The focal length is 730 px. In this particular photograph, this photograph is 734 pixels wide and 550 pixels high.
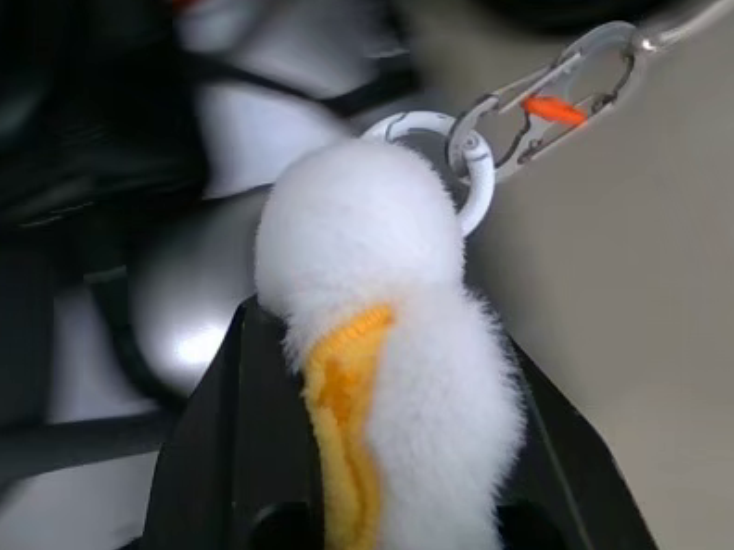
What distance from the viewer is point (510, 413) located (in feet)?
0.224

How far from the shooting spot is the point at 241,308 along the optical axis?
0.084 meters

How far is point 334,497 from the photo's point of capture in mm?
65

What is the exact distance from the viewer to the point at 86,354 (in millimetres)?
182

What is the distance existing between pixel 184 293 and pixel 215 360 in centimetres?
10.4

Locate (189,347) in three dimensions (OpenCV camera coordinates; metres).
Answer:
(-0.044, 0.018, 0.178)

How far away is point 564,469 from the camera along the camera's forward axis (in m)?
0.067

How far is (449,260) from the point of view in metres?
0.082

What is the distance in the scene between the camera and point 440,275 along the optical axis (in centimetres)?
7.9

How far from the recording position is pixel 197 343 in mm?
178

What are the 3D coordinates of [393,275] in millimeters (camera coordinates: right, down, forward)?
(3, 0, 76)

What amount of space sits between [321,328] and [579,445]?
26mm

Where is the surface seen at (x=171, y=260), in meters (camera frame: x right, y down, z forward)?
(-0.048, -0.004, 0.177)

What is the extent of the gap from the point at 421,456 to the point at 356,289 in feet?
0.061

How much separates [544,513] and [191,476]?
0.099 ft

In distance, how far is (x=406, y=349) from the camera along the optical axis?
7.0 cm

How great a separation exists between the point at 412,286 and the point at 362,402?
0.56 inches

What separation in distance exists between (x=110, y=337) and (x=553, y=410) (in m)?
0.136
